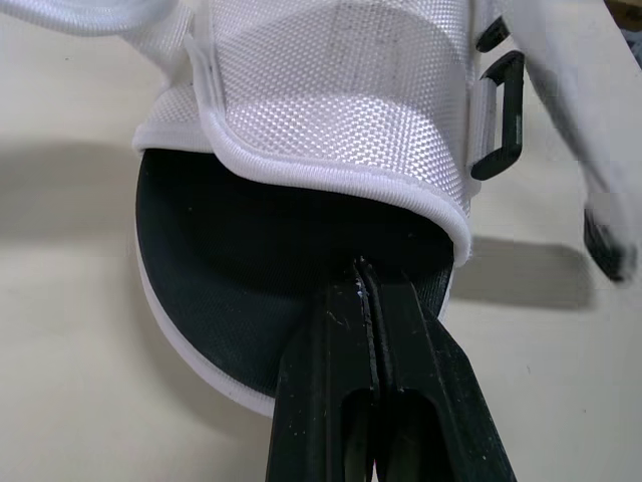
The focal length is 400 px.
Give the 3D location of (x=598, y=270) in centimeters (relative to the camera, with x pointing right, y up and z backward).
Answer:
(10.8, -1.1, -15.5)

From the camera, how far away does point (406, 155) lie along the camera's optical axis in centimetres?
8.5

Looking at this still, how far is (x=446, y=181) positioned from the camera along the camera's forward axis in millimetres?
89

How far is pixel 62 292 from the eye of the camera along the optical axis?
132mm

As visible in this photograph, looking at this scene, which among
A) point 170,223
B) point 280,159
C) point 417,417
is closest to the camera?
point 417,417

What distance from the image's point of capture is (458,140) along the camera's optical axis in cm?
9.9

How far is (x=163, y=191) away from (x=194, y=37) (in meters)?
0.042

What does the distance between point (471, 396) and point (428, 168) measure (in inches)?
1.87

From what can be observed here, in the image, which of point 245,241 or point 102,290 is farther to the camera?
point 102,290

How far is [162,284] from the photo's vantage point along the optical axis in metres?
0.101

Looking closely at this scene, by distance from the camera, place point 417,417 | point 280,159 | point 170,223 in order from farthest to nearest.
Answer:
1. point 170,223
2. point 280,159
3. point 417,417

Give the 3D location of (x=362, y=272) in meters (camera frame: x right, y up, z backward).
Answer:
(0.009, -0.006, -0.087)

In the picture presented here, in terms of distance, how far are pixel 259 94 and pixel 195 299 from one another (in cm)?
5.2

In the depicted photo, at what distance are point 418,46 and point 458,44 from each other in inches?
0.62

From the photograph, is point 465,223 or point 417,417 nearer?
point 417,417

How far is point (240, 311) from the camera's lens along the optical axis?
9.6 centimetres

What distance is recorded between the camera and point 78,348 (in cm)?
12.3

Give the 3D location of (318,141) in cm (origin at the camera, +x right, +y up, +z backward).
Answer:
(-0.1, 2.1, -8.4)

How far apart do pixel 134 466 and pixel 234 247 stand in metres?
0.065

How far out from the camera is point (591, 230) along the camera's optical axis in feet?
0.533

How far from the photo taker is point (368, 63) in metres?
0.094

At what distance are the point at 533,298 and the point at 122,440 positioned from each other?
0.466 ft

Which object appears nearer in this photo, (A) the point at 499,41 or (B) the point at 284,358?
(B) the point at 284,358
